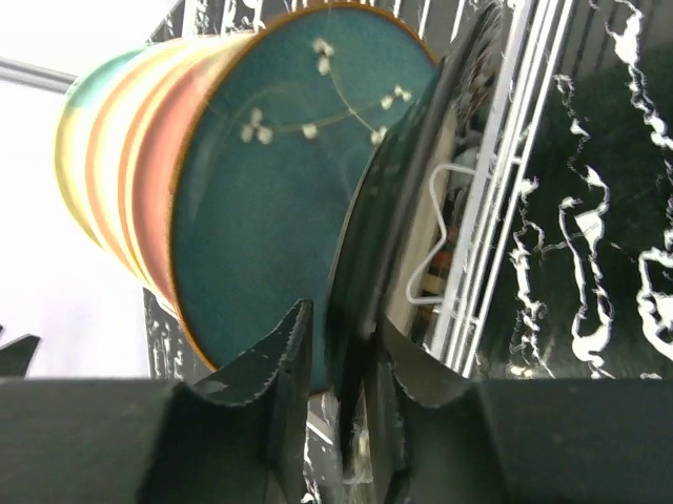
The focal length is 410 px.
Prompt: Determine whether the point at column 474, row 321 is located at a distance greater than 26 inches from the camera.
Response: No.

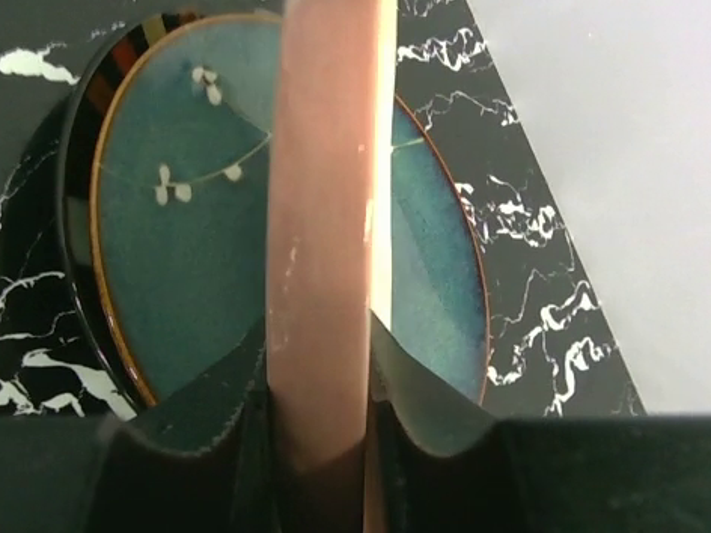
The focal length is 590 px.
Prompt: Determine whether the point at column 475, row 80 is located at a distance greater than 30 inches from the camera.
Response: No.

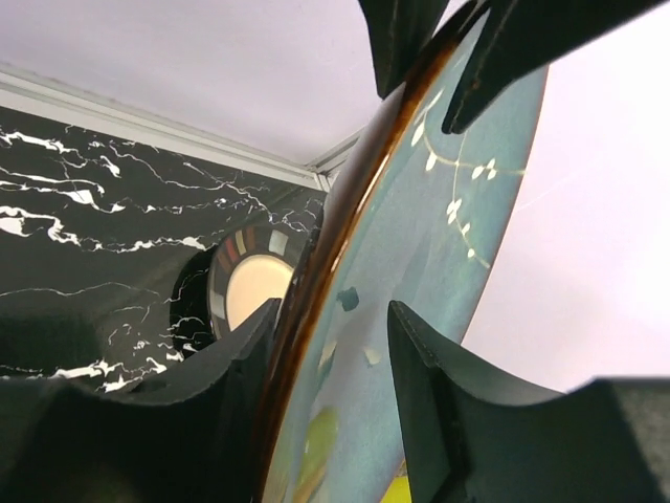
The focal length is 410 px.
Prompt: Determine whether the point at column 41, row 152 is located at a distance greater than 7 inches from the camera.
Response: Yes.

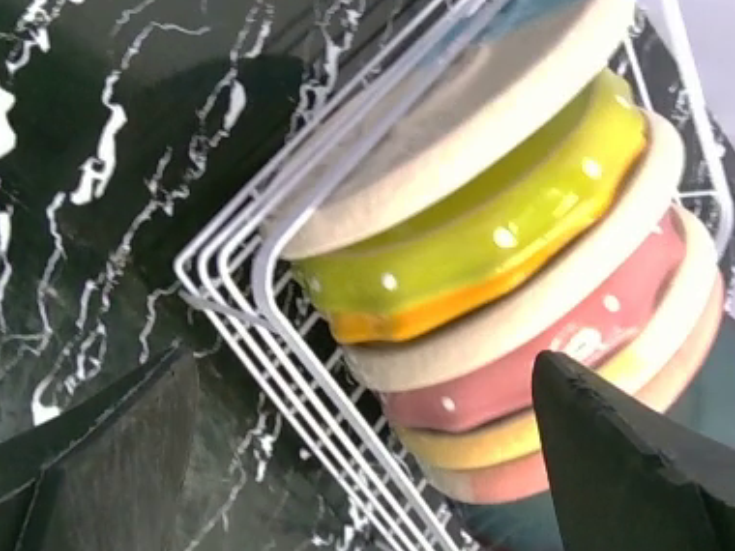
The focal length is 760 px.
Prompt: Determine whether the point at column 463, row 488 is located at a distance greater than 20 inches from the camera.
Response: No.

